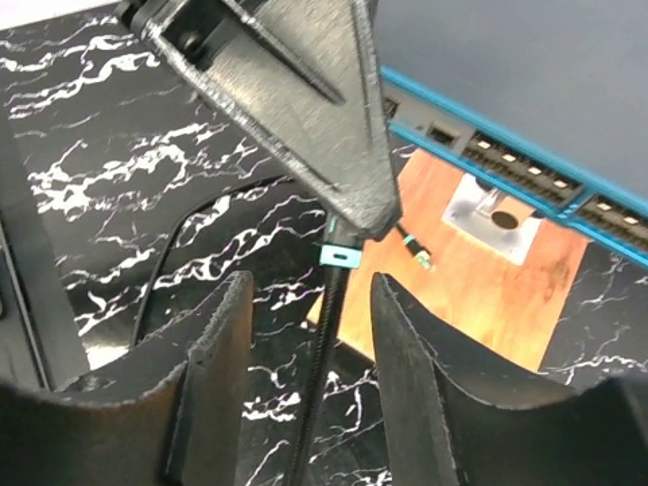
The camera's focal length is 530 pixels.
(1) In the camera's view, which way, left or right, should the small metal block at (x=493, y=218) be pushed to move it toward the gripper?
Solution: Left
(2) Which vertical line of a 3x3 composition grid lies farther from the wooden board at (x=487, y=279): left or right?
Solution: Left
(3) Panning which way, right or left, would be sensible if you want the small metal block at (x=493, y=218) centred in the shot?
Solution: Right
